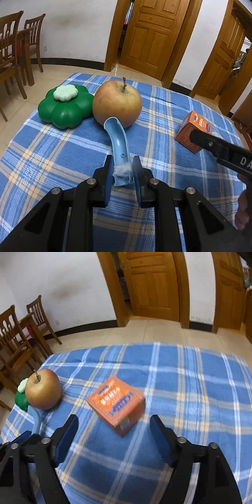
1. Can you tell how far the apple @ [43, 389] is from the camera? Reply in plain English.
It's roughly 14.7 centimeters from the lens.
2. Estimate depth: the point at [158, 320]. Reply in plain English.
Roughly 160.5 centimeters.
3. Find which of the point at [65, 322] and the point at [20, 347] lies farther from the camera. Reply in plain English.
The point at [65, 322] sits farther back.
